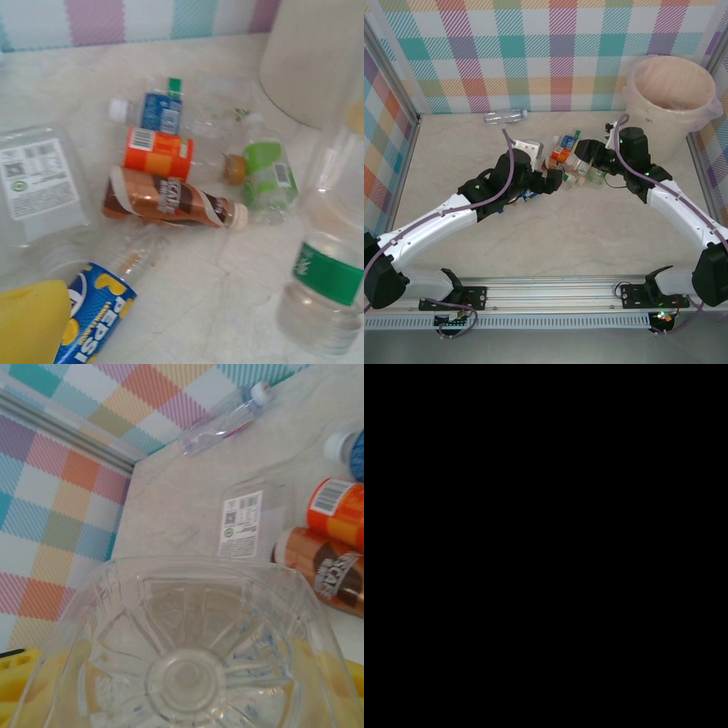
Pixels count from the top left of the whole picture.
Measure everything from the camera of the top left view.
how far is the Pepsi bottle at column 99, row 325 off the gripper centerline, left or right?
left: 9.4 centimetres
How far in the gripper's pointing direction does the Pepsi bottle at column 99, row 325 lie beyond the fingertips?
9.6 centimetres
